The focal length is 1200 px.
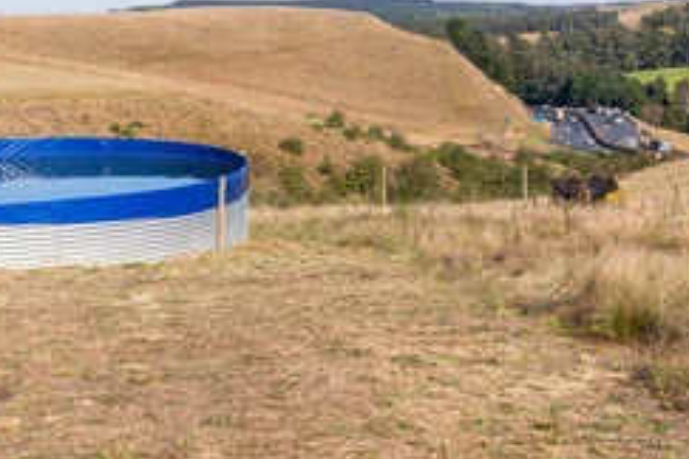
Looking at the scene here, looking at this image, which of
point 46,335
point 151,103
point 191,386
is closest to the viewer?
point 191,386

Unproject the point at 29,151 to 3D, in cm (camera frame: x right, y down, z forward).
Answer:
(-837, -209, 3268)

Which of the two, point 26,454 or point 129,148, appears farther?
point 129,148

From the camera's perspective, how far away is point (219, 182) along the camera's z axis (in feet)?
60.6

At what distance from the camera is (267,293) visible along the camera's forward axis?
13.9 meters

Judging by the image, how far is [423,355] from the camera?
33.6 feet

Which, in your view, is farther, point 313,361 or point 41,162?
point 41,162

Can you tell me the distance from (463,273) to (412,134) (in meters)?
54.6

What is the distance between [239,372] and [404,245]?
784 cm

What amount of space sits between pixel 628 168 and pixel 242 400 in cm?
5996

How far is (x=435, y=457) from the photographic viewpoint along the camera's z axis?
749cm

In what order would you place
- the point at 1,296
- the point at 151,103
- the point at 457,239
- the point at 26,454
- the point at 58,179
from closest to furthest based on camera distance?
the point at 26,454 → the point at 1,296 → the point at 457,239 → the point at 58,179 → the point at 151,103

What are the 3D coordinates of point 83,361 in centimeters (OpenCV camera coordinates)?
(-224, 114, 1055)

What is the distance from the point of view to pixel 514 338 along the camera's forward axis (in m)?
10.8

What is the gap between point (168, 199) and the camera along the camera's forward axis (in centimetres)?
1795

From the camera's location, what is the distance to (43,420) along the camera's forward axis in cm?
868

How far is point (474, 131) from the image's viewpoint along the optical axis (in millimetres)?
78080

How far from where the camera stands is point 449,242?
1736 cm

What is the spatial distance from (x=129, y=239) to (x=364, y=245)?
3427 mm

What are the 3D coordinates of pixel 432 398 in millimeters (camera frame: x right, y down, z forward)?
(653, 1247, 8870)

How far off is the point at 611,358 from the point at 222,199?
9.56 m

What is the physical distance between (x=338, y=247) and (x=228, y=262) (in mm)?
1879

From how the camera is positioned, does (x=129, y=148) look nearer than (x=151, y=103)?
Yes
